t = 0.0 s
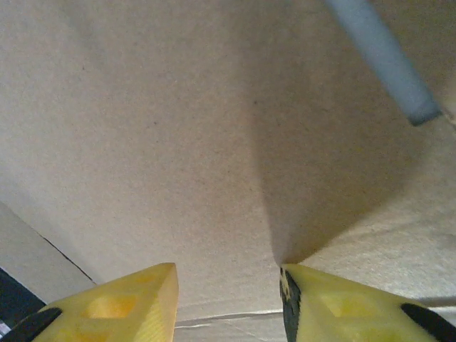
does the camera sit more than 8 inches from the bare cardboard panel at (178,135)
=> no
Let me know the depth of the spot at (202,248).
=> 4.4 inches
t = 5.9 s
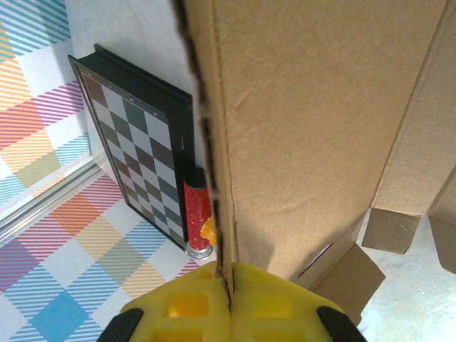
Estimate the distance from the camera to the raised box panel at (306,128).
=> 4.1 inches
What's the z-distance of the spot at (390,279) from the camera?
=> 11.6 inches
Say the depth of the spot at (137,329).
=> 2.2 inches
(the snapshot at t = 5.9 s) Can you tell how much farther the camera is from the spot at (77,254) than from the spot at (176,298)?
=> 24.8 inches
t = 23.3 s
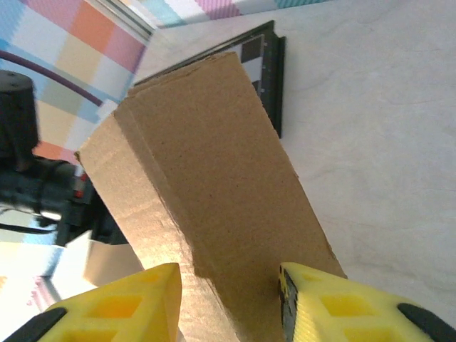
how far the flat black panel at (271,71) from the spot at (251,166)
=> 13.5 inches
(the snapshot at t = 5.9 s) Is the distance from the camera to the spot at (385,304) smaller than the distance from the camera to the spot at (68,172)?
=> yes
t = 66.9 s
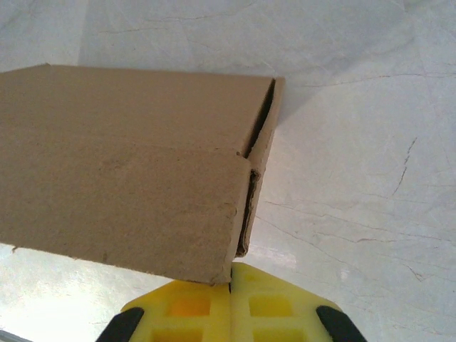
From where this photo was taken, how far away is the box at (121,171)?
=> 3.6 inches
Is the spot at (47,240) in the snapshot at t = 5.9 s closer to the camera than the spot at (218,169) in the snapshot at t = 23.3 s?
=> no
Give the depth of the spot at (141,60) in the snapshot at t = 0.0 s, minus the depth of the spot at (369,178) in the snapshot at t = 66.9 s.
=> -5.6 inches
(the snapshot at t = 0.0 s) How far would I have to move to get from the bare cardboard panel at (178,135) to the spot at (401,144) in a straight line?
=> 2.2 inches
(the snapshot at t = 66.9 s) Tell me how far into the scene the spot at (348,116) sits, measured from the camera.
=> 8.2 inches
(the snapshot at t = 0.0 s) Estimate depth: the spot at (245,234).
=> 3.7 inches
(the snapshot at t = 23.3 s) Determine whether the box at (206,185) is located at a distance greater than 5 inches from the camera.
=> no
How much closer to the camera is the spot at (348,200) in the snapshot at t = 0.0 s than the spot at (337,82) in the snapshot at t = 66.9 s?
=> 5.4 inches
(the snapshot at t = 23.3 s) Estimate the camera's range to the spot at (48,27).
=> 24.6 inches
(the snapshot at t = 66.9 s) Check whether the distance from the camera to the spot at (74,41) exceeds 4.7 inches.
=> yes
